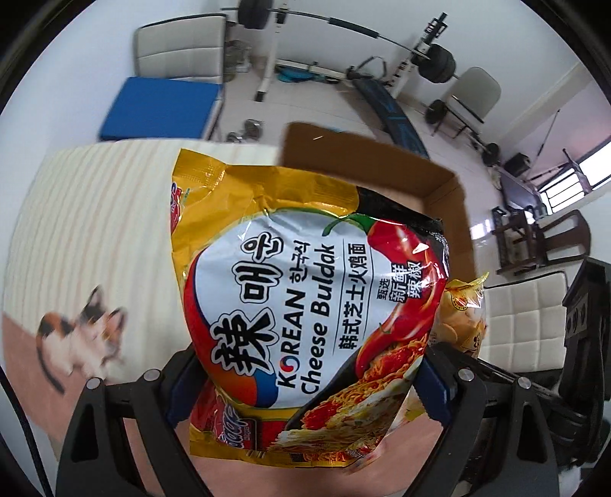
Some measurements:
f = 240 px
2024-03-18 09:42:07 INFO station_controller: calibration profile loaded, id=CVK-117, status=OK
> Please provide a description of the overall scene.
A large, brightly coloured packet labelled Korean Cheese Buldak is seen in front of a brown cardboard box, above a surface decorated with a picture of a cat. Several pale chairs surround the area, and a barbell with other exercise equipment stands on the tiled floor behind.
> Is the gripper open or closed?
The gripper is partly open, with its jaws spread on either side of a packet.
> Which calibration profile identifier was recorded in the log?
CVK-117
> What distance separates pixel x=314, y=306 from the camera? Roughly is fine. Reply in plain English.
Judging by eye, pixel x=314, y=306 is 7 cm from the camera.
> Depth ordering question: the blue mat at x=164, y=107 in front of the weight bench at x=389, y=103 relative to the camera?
Yes
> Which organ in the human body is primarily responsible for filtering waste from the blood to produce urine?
The kidneys filter waste from the blood to produce urine.
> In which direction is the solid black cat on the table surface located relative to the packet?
The cat is to the left of the packet, but it is patched in white, orange and black rather than solid black.
